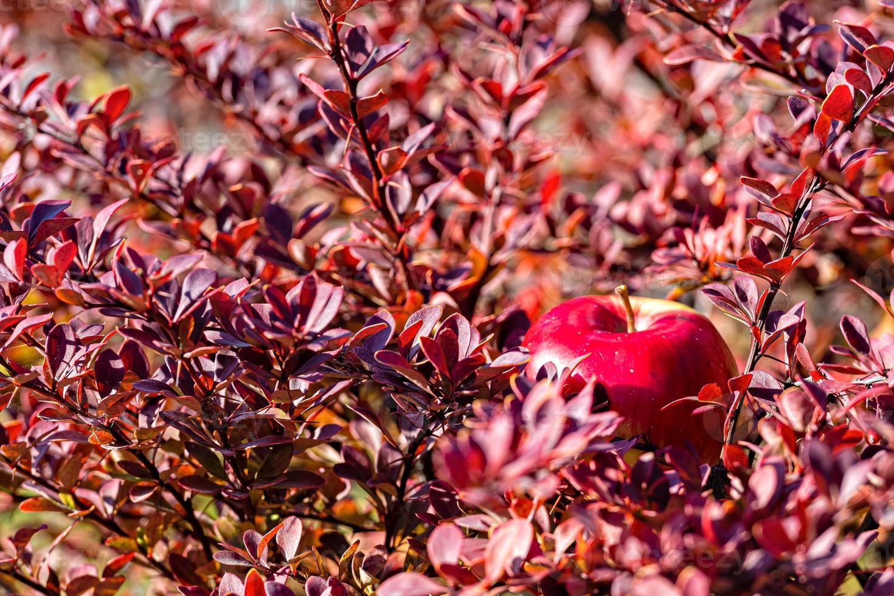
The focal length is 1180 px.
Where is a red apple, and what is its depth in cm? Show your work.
Position in the image: (640, 363)
Endpoints: (549, 311), (722, 416)
Size in pixels = √((722 − 549)² + (416 − 311)²) = 202 px
Physical size ≈ 8.3 cm
Depth = focal length × physical size ÷ size in pixels = 1180 × 8.3 ÷ 202 = 48.5 cm
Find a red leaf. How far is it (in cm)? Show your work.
Position in the image: (508, 548)
Endpoints: (488, 582), (526, 519)
Size in pixels = √((526 − 488)² + (582 − 519)²) = 74 px
Physical size ≈ 2.3 cm
Depth = focal length × physical size ÷ size in pixels = 1180 × 2.3 ÷ 74 = 36.7 cm
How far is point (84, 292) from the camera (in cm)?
43.0
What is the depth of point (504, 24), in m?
0.60
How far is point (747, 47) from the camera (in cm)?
53.5
